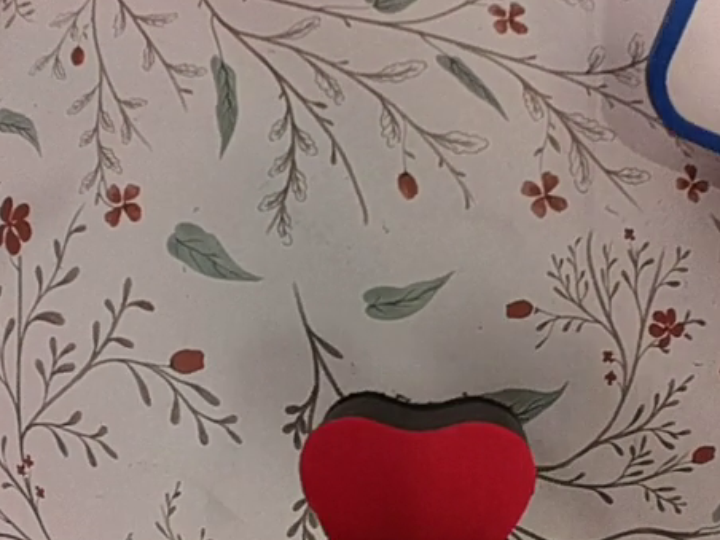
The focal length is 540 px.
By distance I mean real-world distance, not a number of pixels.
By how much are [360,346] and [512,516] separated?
0.082 metres

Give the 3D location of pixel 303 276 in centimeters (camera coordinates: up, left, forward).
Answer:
(-0.2, 1.7, 15.9)

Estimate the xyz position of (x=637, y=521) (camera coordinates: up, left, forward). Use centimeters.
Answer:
(-8.2, -8.8, 14.6)

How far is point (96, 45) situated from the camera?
0.558 ft

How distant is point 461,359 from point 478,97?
0.081m

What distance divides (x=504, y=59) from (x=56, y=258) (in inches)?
6.32

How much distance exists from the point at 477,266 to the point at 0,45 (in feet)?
0.657

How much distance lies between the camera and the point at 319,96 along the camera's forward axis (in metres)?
0.164

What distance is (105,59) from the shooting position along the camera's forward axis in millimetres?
169

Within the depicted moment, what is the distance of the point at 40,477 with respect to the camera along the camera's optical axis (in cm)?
15.6

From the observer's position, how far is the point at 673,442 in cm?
14.8

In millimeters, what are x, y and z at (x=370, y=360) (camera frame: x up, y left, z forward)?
(-26, -3, 155)

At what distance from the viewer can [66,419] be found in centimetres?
15.7

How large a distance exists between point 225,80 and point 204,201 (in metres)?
0.040

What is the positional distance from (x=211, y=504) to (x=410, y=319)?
8.4 centimetres

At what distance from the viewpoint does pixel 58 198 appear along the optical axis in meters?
0.165

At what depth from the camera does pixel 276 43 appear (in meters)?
0.166

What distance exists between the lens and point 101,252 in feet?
0.532
